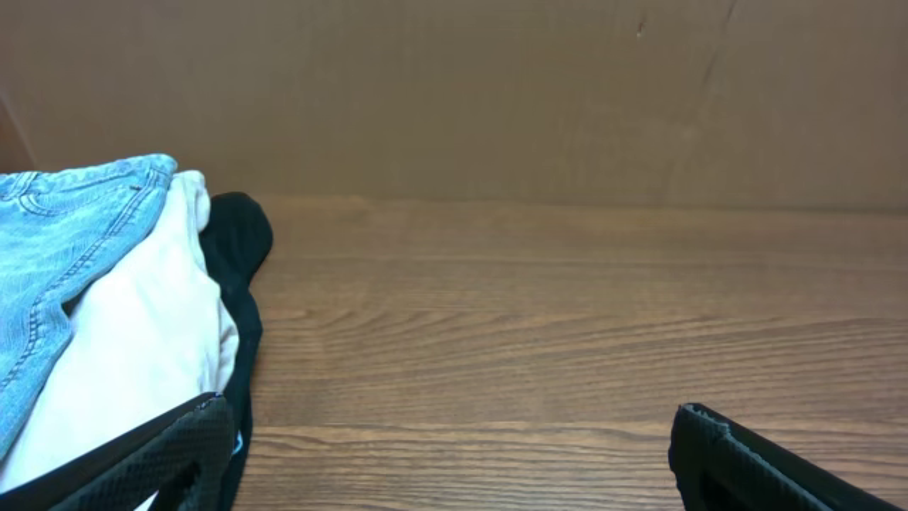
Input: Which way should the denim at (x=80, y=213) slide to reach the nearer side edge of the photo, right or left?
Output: left
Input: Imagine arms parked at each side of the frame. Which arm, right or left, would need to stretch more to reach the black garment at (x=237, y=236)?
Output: right
